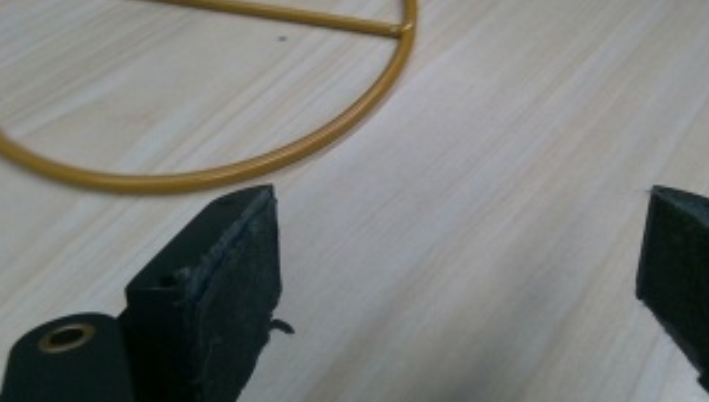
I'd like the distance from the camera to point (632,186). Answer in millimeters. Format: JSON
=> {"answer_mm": 158}
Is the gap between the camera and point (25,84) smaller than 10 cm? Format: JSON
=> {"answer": false}
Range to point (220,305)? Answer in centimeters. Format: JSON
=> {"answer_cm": 7.7}
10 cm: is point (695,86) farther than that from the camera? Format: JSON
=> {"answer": true}
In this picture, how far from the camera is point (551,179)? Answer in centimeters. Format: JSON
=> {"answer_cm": 16.0}
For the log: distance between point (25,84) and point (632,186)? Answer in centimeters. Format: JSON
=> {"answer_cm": 20.0}
